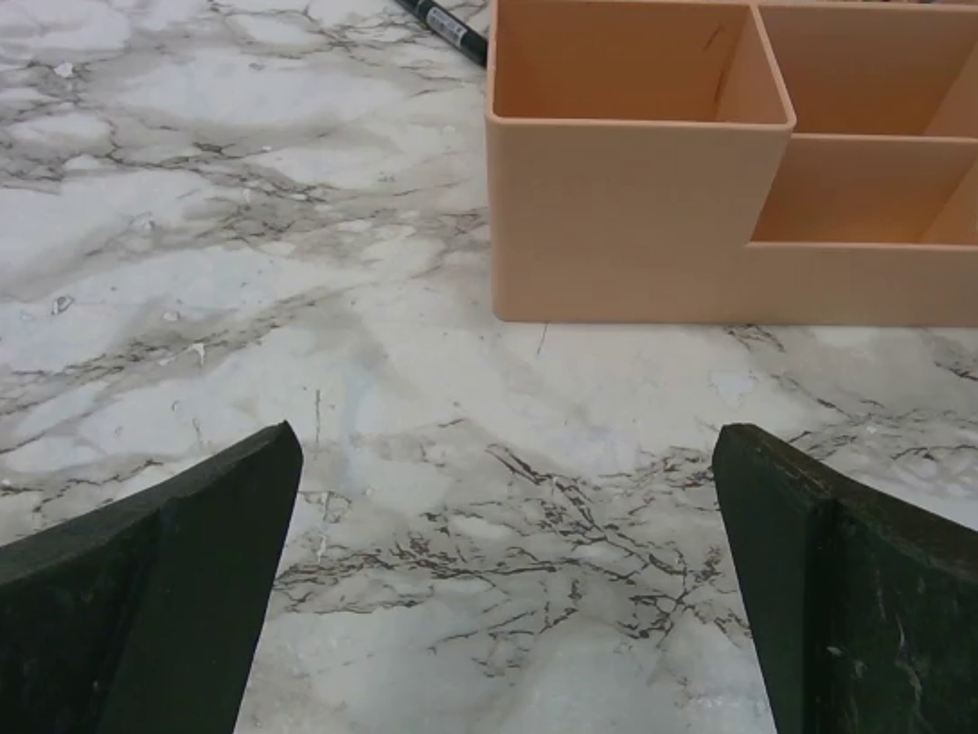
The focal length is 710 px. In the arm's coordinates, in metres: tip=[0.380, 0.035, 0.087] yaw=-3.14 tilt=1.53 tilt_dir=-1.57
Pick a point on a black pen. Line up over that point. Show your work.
Black pen: pixel (439, 22)
Where the gripper would land: (506, 564)
Error right in the picture ≈ -0.038 m
Error up in the picture ≈ 0.270 m
Picture right, in the arm's axes = (cos(yaw), sin(yaw)) = (cos(-3.14), sin(-3.14)) = (-1.000, -0.002)
Picture up, in the arm's axes = (-sin(yaw), cos(yaw)) = (0.002, -1.000)
Move = error right × picture right + error up × picture up = -0.038 × (-1.000, -0.002) + 0.270 × (0.002, -1.000) = (0.039, -0.270) m
New position = tip + move = (0.380, 0.035) + (0.039, -0.270) = (0.419, -0.235) m
Length of the move = √(0.039² + (-0.270)²) = 0.273 m
Lined up to begin with (within 0.02 m)? 0.273 ≥ 0.02, so no
